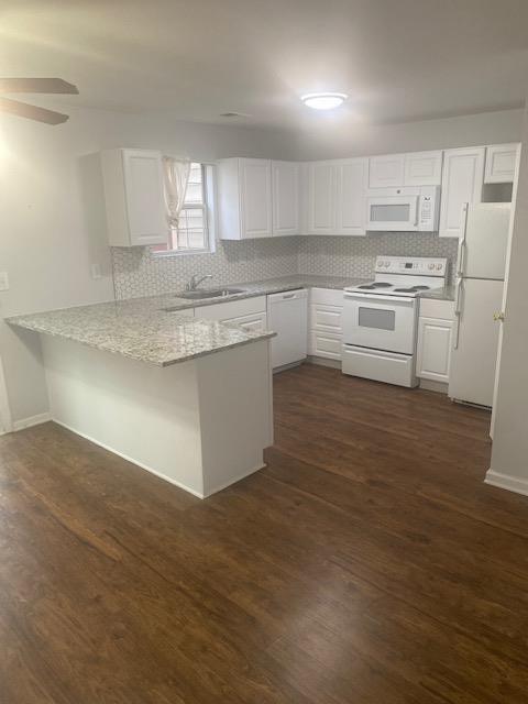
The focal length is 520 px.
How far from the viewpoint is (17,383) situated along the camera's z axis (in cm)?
404

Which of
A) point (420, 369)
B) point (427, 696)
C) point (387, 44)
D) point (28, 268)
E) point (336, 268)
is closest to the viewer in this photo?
point (427, 696)

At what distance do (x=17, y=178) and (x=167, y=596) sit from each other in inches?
121

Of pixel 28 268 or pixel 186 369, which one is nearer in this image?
pixel 186 369

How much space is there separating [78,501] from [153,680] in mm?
1422

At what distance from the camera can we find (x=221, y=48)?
2.61m

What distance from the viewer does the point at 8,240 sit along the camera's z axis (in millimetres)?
3768

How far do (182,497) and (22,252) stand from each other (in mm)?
2208

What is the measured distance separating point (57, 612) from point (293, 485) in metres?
1.48

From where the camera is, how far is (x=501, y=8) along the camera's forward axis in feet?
7.04

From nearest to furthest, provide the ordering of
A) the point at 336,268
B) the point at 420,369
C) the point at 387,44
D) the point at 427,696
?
the point at 427,696 → the point at 387,44 → the point at 420,369 → the point at 336,268

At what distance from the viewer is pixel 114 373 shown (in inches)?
136

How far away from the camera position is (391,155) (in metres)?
4.93

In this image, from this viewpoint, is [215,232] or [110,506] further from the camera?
[215,232]

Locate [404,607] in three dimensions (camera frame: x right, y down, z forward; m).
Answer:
(0.60, 1.09, 2.20)

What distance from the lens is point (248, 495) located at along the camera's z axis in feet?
10.2

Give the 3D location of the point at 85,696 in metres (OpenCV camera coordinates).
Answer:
(-0.63, 1.21, 1.82)

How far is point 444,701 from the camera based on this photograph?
1.77 meters

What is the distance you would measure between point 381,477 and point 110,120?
3467 mm

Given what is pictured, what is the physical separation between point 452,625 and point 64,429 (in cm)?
314

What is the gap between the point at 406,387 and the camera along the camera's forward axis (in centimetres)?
487

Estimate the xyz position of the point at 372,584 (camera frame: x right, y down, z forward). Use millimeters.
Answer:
(490, 1051, 2346)

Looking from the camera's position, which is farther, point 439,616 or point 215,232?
point 215,232
